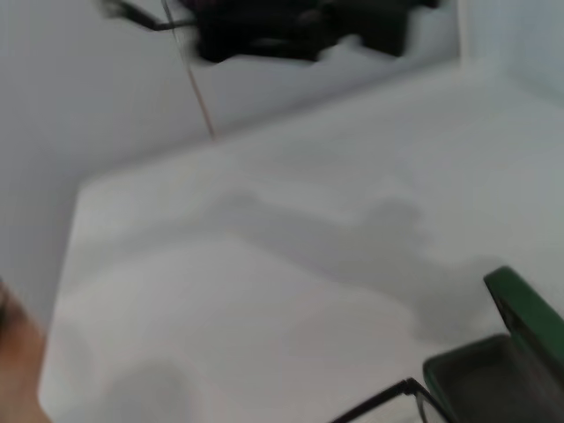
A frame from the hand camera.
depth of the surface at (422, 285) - 45.2 cm.
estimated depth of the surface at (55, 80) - 72.6 cm.
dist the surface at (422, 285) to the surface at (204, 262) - 22.1 cm.
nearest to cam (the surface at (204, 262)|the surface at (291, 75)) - The surface at (204, 262).
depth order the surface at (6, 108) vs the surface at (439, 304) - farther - The surface at (6, 108).
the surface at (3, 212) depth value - 78.6 cm.
